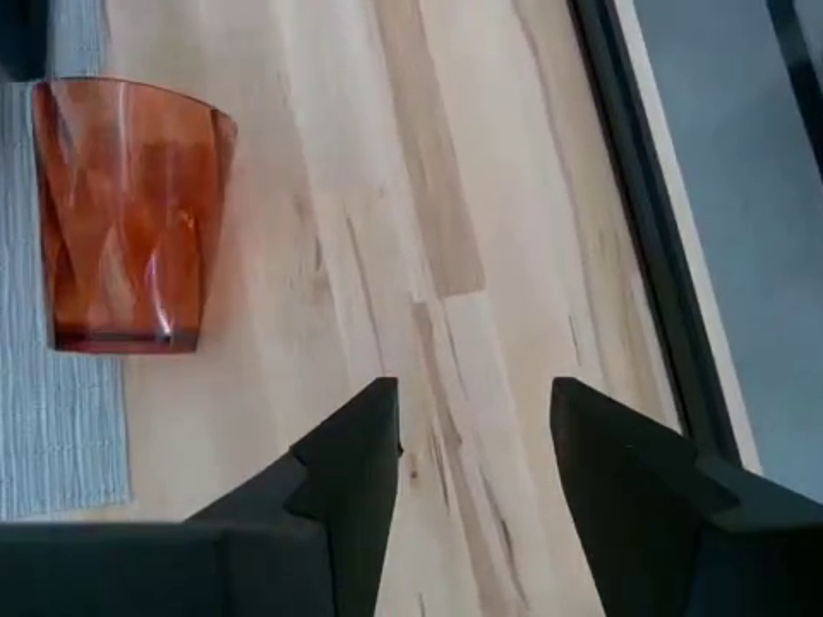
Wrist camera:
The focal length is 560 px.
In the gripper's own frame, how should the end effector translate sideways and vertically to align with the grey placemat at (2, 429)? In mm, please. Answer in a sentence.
The gripper should go 227 mm to the left and 99 mm down.
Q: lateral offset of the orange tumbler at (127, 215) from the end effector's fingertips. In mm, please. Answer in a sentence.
For the fingers to line up with the orange tumbler at (127, 215), the hand should shift 137 mm to the left.
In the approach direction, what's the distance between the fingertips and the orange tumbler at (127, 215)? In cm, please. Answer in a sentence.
The approach depth from the fingertips to the orange tumbler at (127, 215) is about 13.6 cm.
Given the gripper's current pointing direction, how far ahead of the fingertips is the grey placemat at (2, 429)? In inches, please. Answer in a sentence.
Along where the gripper points, the separation between its tips and the grey placemat at (2, 429) is 5.7 in.
